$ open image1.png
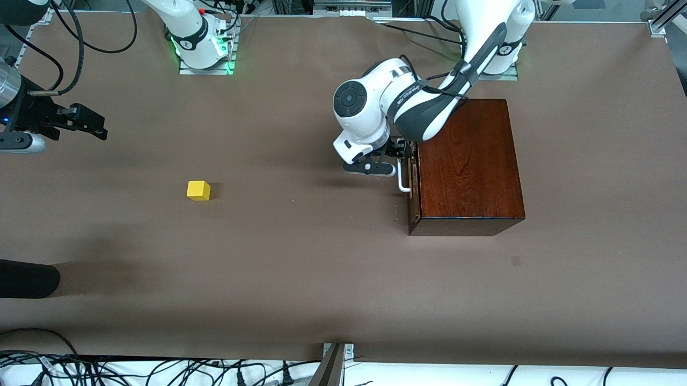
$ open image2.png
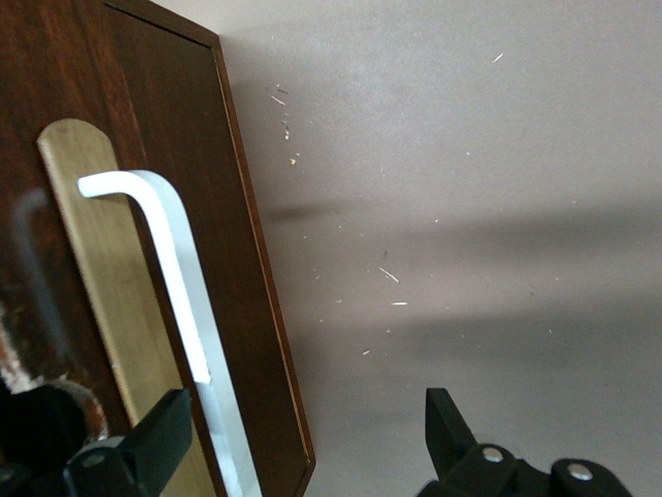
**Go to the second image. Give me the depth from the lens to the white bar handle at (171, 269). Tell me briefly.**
Approximately 15.3 centimeters.

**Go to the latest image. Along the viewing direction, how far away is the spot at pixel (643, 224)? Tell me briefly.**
About 23.2 centimeters.

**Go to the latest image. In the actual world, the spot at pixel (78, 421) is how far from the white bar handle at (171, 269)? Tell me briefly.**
Estimated: 6.4 centimeters.

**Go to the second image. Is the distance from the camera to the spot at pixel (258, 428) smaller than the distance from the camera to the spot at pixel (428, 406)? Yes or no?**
no

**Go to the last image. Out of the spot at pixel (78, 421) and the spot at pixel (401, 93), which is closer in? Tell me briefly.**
The spot at pixel (78, 421) is closer.

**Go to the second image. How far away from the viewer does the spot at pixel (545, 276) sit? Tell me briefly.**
The camera is 25.5 centimeters from the spot at pixel (545, 276).

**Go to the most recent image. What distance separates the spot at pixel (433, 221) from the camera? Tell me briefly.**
Somewhere near 26.4 centimeters.

